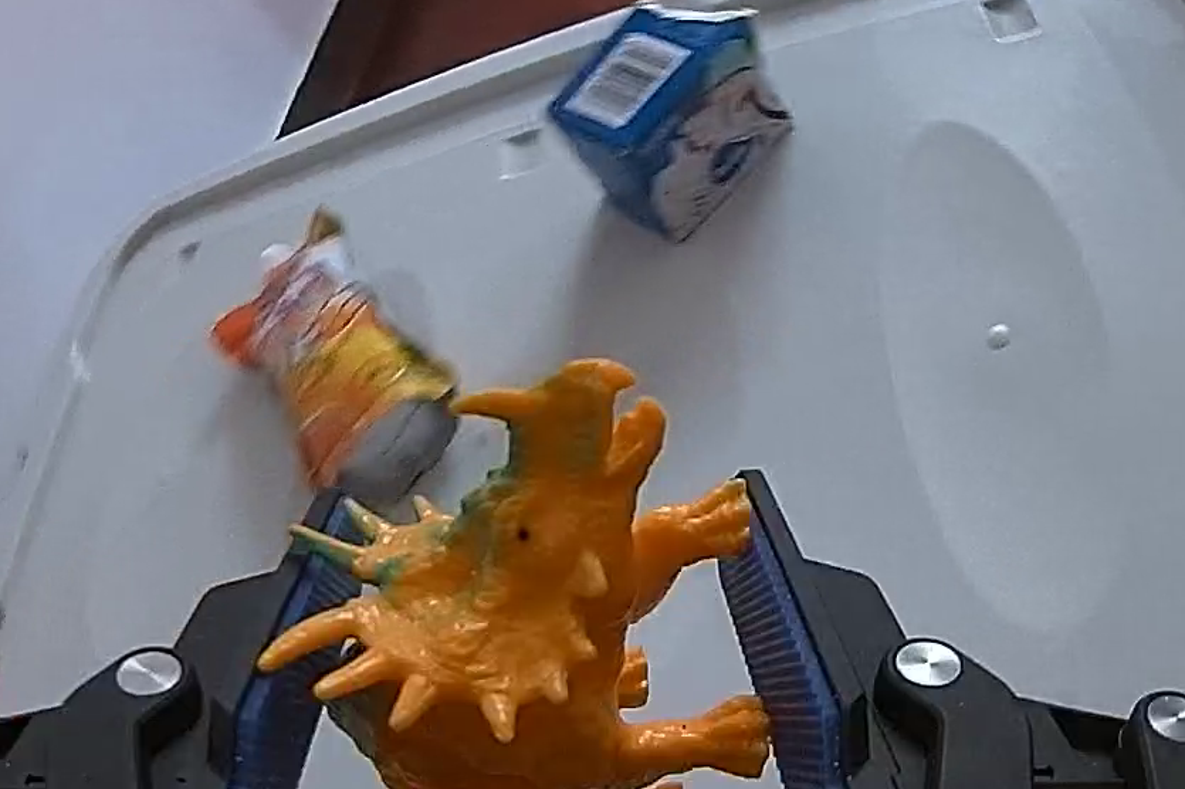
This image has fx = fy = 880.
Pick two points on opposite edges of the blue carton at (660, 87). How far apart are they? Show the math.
Real size ≈ 7.5 cm
Endpoints: (607, 38), (749, 169)
Size in pixels = √((749 − 607)² + (169 − 38)²) = 193 px
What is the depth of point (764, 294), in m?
0.30
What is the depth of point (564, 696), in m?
0.09
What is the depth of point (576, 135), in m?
0.32
